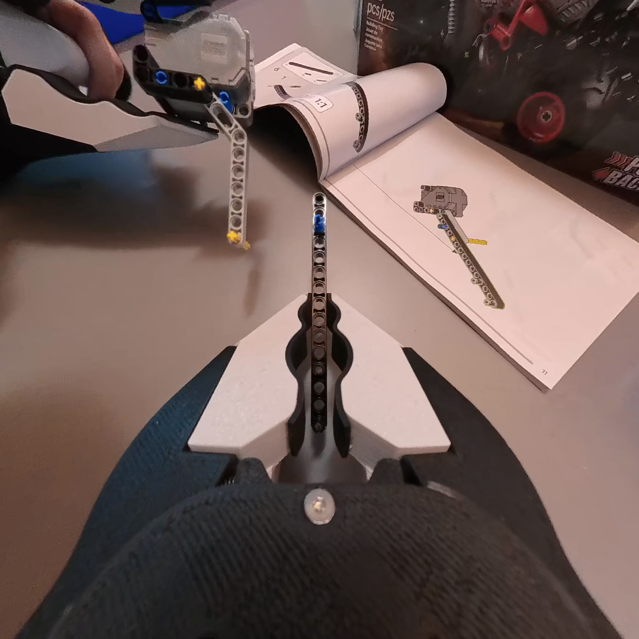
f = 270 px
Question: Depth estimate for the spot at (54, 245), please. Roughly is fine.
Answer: 19 centimetres

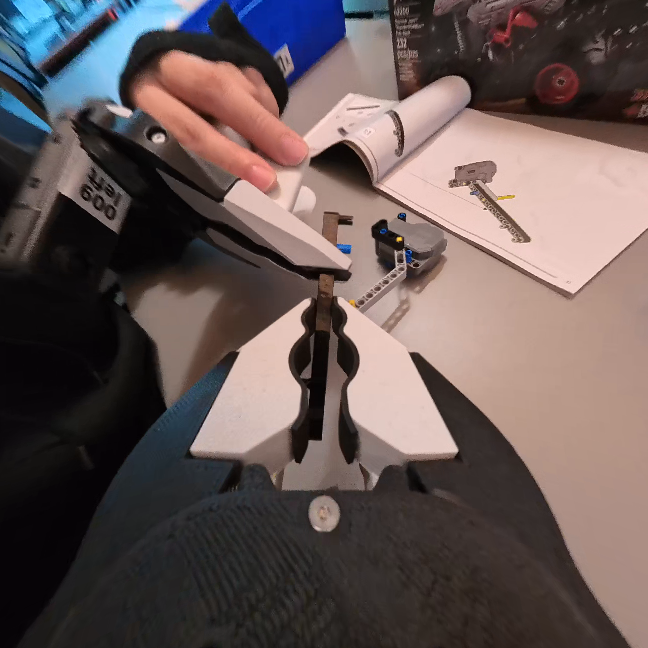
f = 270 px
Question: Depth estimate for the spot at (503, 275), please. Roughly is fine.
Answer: 20 centimetres

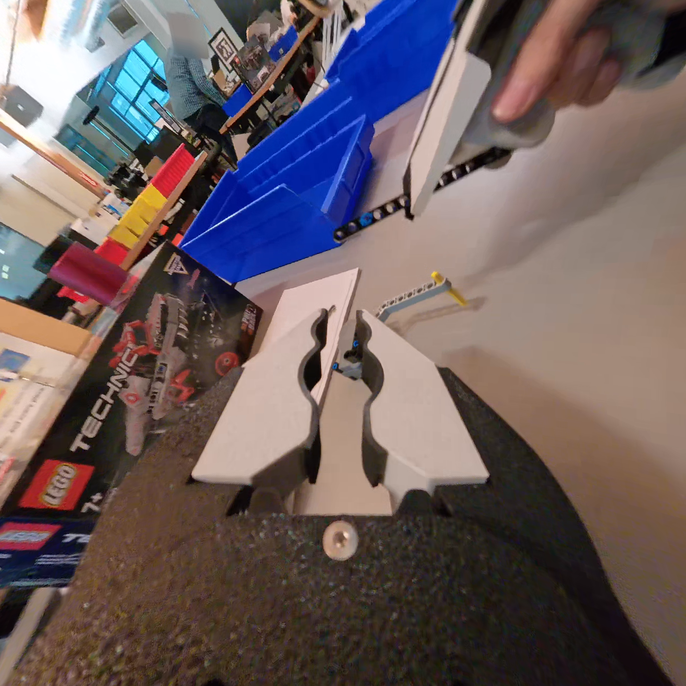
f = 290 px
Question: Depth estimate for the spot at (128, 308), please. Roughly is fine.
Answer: 27 centimetres

